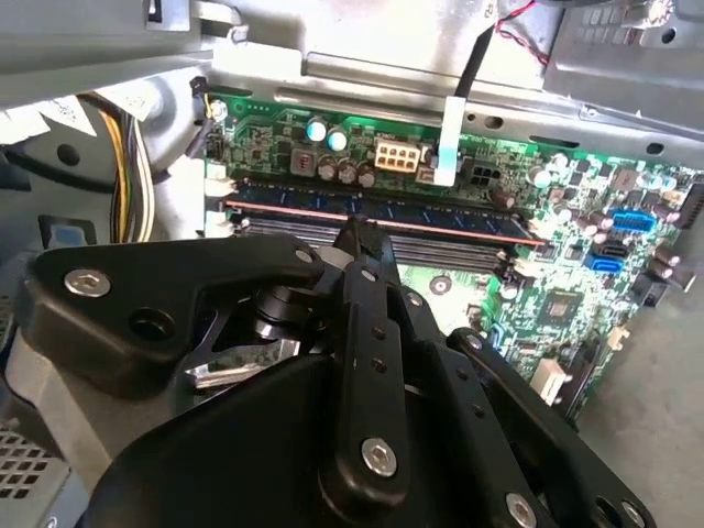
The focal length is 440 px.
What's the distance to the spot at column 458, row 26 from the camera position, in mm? 191 millimetres
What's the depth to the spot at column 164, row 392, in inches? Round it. 3 inches
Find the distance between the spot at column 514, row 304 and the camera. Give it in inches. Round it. 10 inches
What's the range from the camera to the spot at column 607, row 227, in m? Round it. 0.21 metres
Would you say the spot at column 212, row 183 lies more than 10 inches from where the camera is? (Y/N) N
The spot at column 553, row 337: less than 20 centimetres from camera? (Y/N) N
